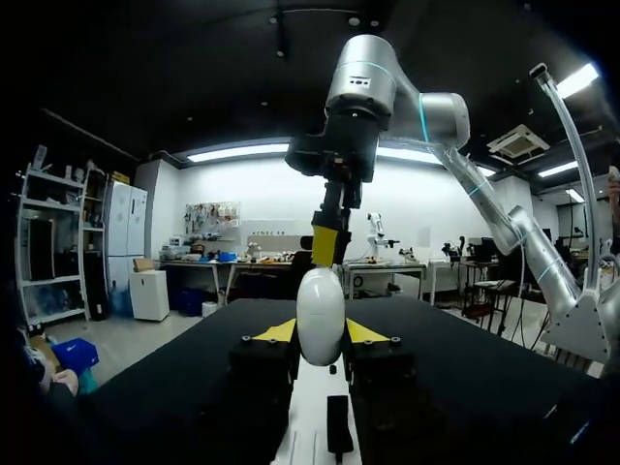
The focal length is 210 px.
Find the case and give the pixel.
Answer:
[320,315]

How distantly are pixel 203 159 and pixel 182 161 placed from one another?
2.401 feet

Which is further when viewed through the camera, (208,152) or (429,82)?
(208,152)

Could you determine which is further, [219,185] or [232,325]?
[219,185]

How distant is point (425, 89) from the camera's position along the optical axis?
84.26 inches

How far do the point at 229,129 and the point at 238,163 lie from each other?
0.668 m

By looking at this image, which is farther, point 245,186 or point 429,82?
point 245,186

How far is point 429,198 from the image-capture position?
3.274 m

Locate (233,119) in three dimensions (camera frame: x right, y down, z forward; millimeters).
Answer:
(-1539, -2119, 2767)

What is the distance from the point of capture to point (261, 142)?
275.9 cm

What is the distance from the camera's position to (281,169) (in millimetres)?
3251

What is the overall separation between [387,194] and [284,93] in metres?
2.336

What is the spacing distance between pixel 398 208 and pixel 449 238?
3.766 feet

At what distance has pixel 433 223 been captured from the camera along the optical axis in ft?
10.589

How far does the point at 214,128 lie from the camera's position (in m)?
2.801

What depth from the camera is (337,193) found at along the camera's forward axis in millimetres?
186

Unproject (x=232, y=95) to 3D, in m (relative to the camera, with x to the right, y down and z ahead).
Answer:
(-1.414, -2.279, 2.282)

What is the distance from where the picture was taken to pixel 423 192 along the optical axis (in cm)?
327.9
